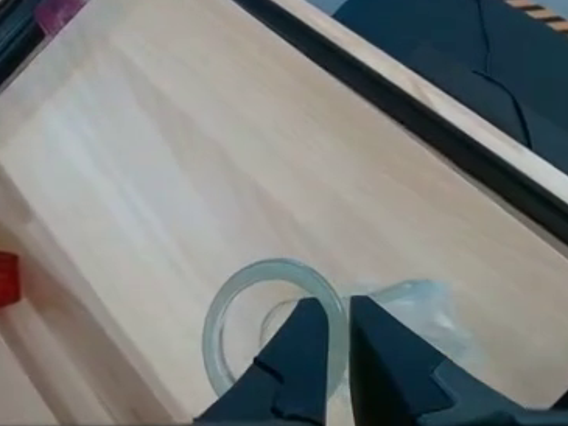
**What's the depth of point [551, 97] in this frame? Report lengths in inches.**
Roughly 49.4 inches

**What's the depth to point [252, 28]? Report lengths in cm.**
Roughly 33.5 centimeters

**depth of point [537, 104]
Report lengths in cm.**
Roughly 126.1 centimeters

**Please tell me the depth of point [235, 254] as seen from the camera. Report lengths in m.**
Roughly 0.291 meters

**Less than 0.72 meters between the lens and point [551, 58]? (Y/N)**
N

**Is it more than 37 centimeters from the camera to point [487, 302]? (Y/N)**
N

